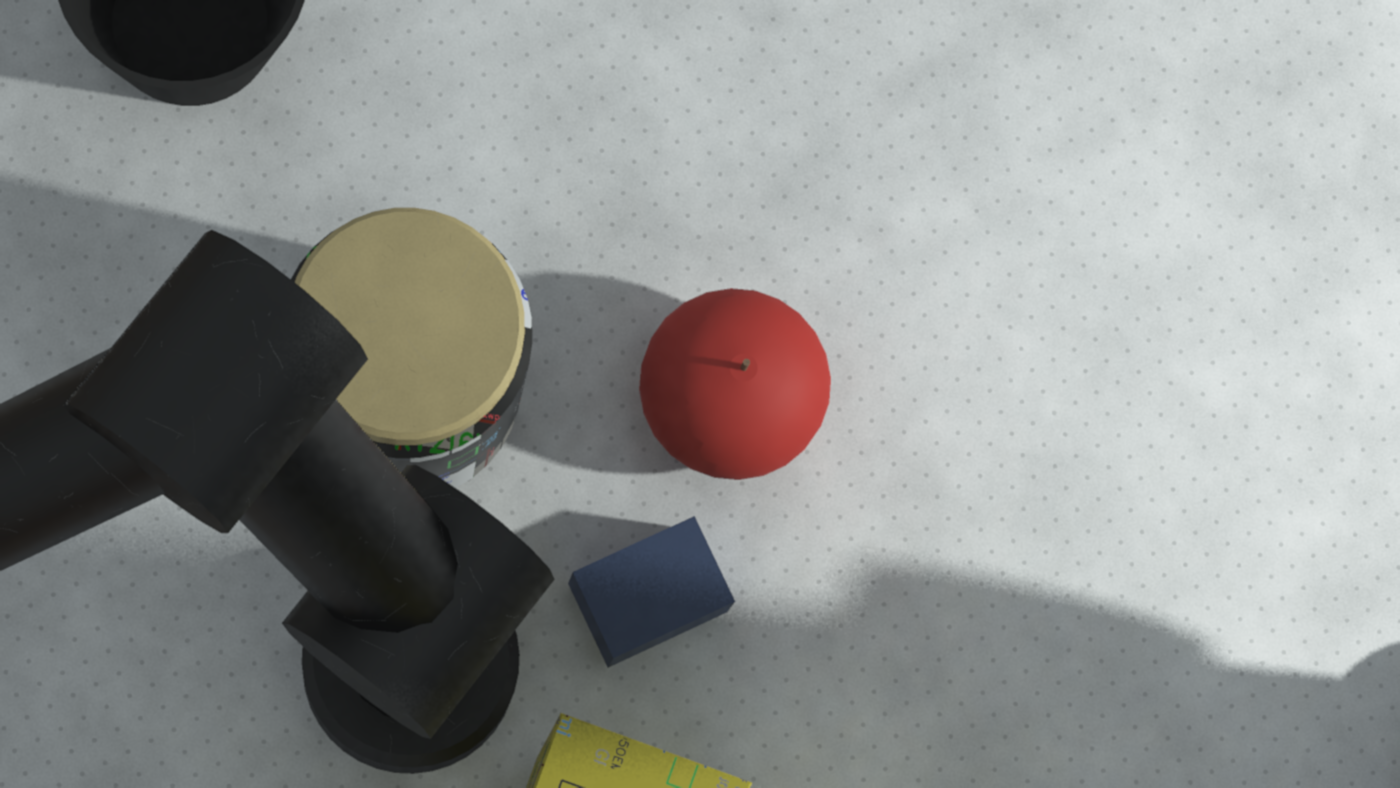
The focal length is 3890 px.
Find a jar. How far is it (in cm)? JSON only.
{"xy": [426, 335], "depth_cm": 131.4}
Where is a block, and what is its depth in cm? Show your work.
Pixel: (651, 591)
Opposite edges: (586, 621), (715, 561)
Span in pixels = √((715 - 586)² + (621 - 561)²) = 142 px
Real span ≈ 5.1 cm
Distance = focal length × real span / span in pixels = 3890 × 5.1 / 142 = 139.7 cm
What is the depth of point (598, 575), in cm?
139.3
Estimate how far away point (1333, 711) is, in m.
1.440
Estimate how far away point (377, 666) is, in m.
1.192
